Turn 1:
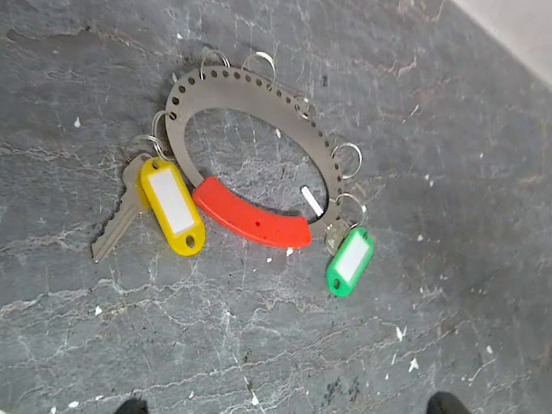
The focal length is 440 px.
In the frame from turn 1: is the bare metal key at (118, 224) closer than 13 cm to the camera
no

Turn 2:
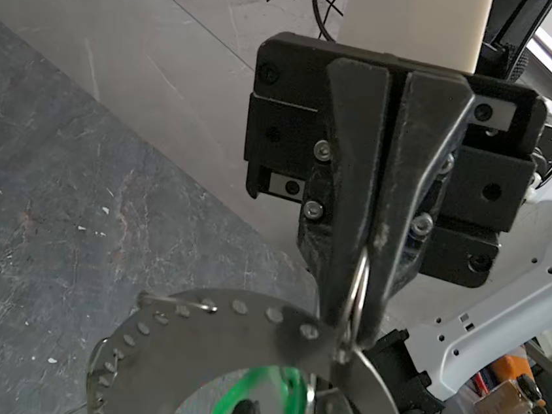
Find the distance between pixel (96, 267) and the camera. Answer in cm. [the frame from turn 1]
19.9 cm

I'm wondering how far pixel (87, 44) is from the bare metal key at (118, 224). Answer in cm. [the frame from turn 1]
8.4 cm

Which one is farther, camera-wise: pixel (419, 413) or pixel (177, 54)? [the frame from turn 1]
pixel (419, 413)

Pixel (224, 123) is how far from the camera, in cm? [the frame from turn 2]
73.3 cm

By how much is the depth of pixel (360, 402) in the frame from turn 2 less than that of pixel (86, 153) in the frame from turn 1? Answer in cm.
10.5 cm

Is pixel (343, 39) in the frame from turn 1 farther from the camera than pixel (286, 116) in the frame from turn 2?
yes

